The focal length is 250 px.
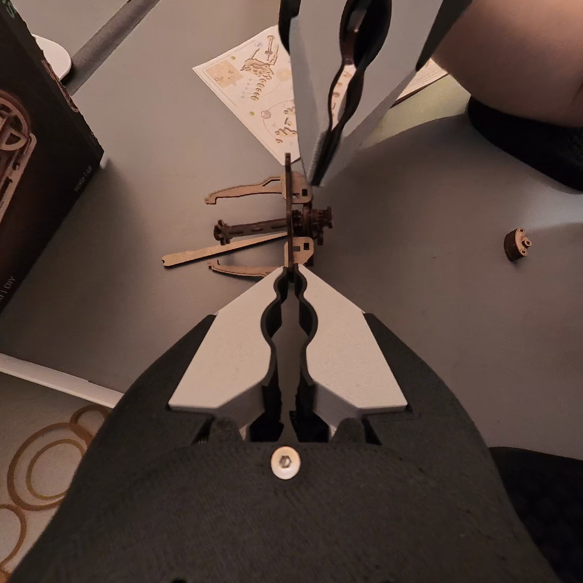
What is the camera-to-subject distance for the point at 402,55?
10.9 centimetres

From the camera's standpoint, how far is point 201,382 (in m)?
0.071

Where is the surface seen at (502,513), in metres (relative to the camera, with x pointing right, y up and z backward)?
(0.039, -0.041, -0.046)

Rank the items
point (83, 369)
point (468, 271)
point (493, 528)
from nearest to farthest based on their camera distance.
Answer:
point (493, 528) < point (83, 369) < point (468, 271)

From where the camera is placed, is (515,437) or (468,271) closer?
(515,437)

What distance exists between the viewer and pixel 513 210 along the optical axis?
0.855 feet

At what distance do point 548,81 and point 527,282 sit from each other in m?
0.191

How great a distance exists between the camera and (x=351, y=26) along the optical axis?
0.466 ft

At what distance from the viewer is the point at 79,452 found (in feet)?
0.460

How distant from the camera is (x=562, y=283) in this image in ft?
0.789

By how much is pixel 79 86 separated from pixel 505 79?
1.294 ft

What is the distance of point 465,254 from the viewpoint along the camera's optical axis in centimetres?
23.2

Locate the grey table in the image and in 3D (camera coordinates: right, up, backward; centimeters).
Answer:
(413, 282), at (10.6, 0.8, -21.4)

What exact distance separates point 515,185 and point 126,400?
0.388 metres

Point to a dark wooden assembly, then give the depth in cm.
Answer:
[306,223], 15.2 cm

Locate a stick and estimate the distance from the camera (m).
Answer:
(198, 254), 0.186 m

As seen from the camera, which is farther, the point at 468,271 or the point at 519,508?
the point at 468,271

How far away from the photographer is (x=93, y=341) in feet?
0.523

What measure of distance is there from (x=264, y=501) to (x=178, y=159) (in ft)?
0.793

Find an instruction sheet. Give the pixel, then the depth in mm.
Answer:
[253, 84], 250 mm

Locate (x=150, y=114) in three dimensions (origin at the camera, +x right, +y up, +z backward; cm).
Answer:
(-12.5, 15.7, -22.1)

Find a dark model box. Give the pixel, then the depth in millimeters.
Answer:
[39,154], 148 millimeters
